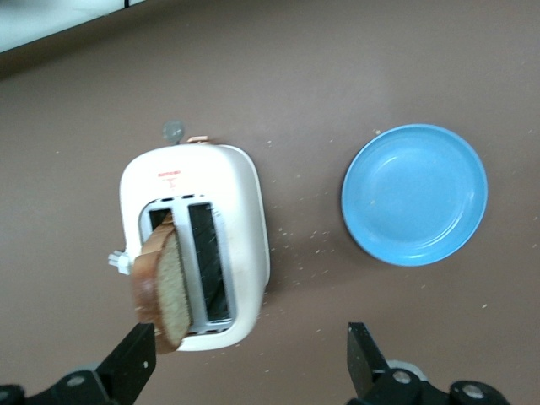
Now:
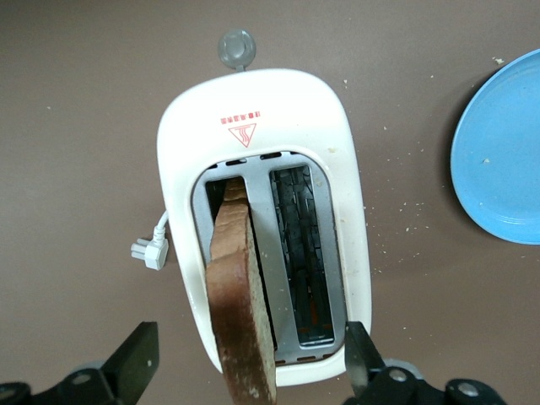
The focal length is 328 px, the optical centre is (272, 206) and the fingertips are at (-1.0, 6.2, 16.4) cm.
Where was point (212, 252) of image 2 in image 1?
[141, 251]
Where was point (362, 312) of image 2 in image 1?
[248, 299]
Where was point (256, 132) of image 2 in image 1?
[178, 182]
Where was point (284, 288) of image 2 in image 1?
[197, 281]
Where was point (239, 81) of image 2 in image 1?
[171, 151]
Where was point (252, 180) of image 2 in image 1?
[177, 211]
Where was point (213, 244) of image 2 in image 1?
[143, 247]
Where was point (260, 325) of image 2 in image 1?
[168, 298]
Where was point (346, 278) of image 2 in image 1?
[234, 276]
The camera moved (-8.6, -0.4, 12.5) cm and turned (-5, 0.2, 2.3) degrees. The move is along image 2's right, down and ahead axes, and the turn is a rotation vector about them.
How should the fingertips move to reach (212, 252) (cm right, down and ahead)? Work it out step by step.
Match in image 1: (141, 251)
Lens distortion: small
Corrected for the turn = (141, 251) rotated by (5, -0.2, -2.3) degrees = (142, 227)
Shift in x = 142 - 212 = -70 px
Pixels from centre = 142 - 272 = -130 px
Depth = (focal length × move right - pixels from centre × move ahead) / shift = (328 × (-8.6) - (-130) × 12.5) / (-70) = (-2820.8 - (-1625)) / (-70) = -1195.8 / (-70) = 17.1 cm
Right of the camera = (x - centre x) × depth / focal length = (212 - 272) × 17.1 / 328 = -3.1 cm
Down from the camera = (y - centre y) × depth / focal length = (252 - 206) × 17.1 / 328 = 2.4 cm
Offset = (right, down, depth) - fingertips = (-3.1, 2.4, 17.1) - (-1.0, 6.2, 16.4) = (-2.1, -3.8, 0.7) cm
If I closed now, would that point be between the fingertips? no
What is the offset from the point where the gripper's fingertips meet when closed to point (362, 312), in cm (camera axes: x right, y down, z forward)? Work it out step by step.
Match in image 1: (248, 299)
Lens distortion: small
Corrected for the turn = (248, 299) rotated by (5, -0.2, -2.3) degrees = (250, 270)
Shift in x = 250 - 362 = -112 px
Pixels from centre = 250 - 272 = -22 px
Depth = (focal length × move right - pixels from centre × move ahead) / shift = (328 × (-8.6) - (-22) × 12.5) / (-112) = (-2820.8 - (-275)) / (-112) = -2545.8 / (-112) = 22.7 cm
Right of the camera = (x - centre x) × depth / focal length = (362 - 272) × 22.7 / 328 = 6.2 cm
Down from the camera = (y - centre y) × depth / focal length = (312 - 206) × 22.7 / 328 = 7.3 cm
Offset = (right, down, depth) - fingertips = (6.2, 7.3, 22.7) - (-1.0, 6.2, 16.4) = (7.2, 1.1, 6.3) cm
If I closed now, would that point be between the fingertips? no
